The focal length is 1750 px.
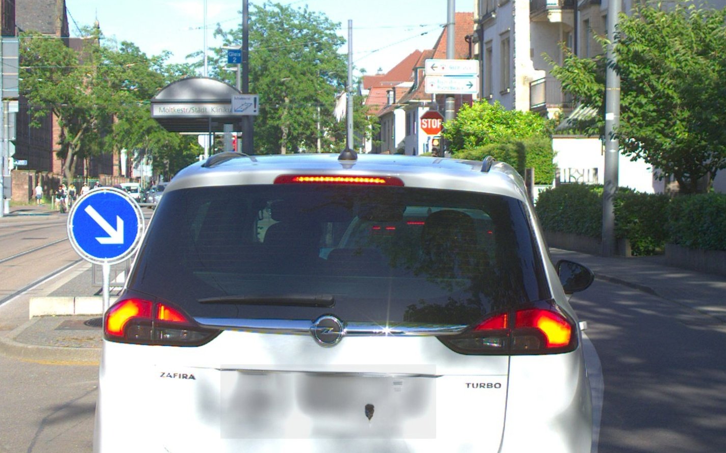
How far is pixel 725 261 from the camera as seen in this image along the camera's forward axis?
2860cm

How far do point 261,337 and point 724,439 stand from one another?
5.80m

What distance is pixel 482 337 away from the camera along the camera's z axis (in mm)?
5772

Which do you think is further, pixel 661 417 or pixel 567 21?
pixel 567 21

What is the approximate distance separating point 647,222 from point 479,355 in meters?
28.9

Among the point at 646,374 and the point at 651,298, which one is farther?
the point at 651,298

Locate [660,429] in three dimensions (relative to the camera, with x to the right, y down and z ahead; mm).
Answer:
(1936, 1312, 11424)

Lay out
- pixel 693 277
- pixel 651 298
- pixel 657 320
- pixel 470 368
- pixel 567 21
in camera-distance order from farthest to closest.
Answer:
pixel 567 21, pixel 693 277, pixel 651 298, pixel 657 320, pixel 470 368

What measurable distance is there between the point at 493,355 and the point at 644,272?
23991mm

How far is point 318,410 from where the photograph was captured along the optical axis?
5.91 meters

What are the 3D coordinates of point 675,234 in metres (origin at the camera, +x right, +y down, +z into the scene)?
(6.09, 0.15, 34.18)

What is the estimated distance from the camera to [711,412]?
40.3 feet

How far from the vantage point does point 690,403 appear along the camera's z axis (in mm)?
12742

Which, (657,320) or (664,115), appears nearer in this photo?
(657,320)

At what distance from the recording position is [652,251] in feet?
113

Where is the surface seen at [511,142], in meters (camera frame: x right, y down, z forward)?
(4.26, -2.40, 50.19)

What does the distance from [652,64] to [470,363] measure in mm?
29303

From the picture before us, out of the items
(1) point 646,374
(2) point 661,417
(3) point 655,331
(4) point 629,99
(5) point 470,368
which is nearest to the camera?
(5) point 470,368

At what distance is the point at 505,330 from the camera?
5786 mm

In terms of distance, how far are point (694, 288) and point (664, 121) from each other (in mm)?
10022

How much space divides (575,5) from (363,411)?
59053 mm

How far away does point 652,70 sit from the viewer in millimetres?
34461

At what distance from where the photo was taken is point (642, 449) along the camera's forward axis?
34.3 ft
